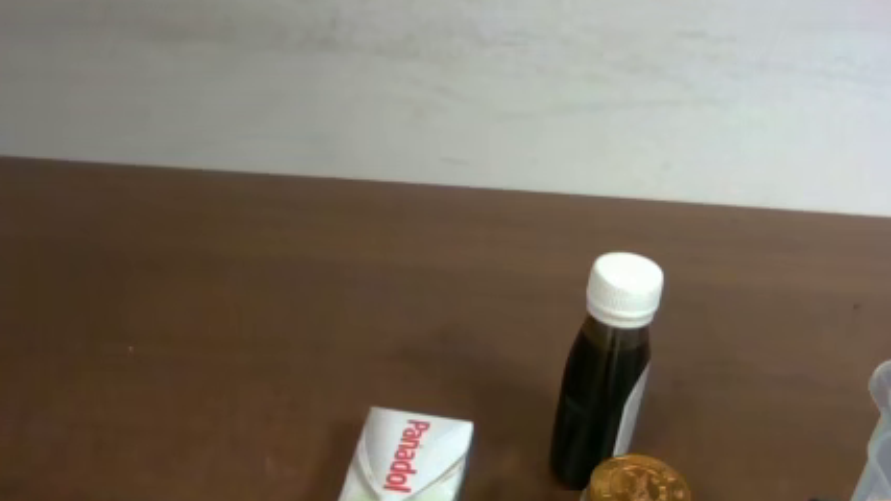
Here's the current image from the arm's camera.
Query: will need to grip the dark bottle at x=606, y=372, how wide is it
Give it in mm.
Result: That'd be about 35 millimeters.
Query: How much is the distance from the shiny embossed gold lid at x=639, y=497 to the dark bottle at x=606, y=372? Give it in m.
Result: 0.056 meters or so.
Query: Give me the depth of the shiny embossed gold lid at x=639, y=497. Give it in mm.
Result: 265 millimeters.
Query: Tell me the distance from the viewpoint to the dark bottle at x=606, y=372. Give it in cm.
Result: The dark bottle at x=606, y=372 sits about 29.6 centimeters away.
